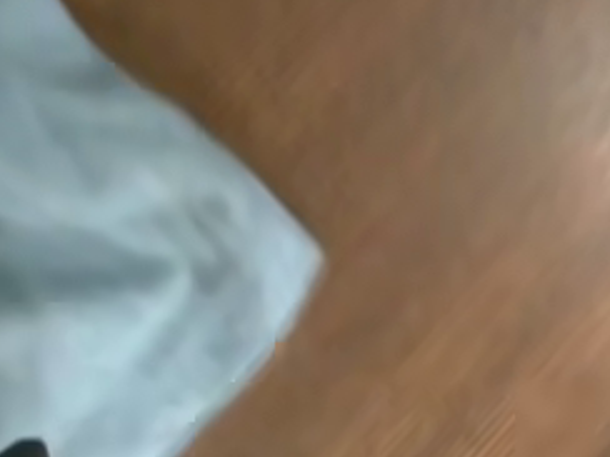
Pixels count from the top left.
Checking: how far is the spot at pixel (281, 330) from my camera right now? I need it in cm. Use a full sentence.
The spot at pixel (281, 330) lies at roughly 20.3 cm from the camera.

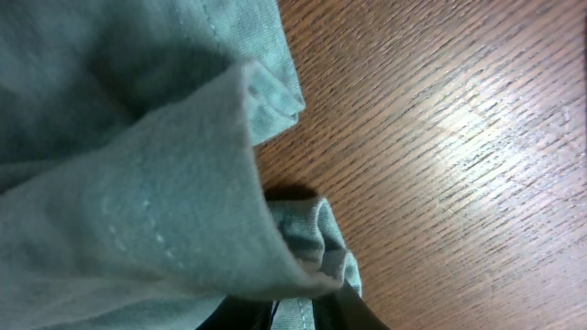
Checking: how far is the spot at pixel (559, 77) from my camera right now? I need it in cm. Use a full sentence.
The spot at pixel (559, 77) lies at roughly 7.8 cm from the camera.

